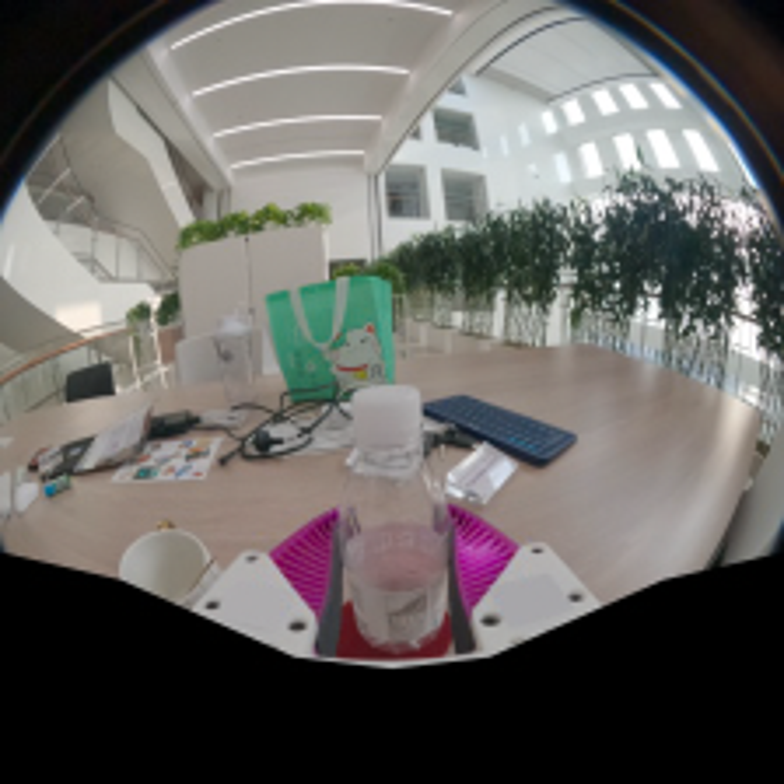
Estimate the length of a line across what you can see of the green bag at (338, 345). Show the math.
Real span ≈ 21.7 cm
Endpoints: (325, 285), (348, 387)
Span in pixels = sqrt((348 - 325)^2 + (387 - 285)^2) = 105 px
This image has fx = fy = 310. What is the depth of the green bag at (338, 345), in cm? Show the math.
Distance = focal length * real span / span in pixels = 310 * 21.7 / 105 = 64.1 cm
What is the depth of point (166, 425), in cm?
48.2
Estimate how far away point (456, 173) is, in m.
5.754
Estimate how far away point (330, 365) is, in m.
0.616
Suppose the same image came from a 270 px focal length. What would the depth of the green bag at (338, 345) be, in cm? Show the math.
Distance = focal length * real span / span in pixels = 270 * 21.7 / 105 = 55.8 cm
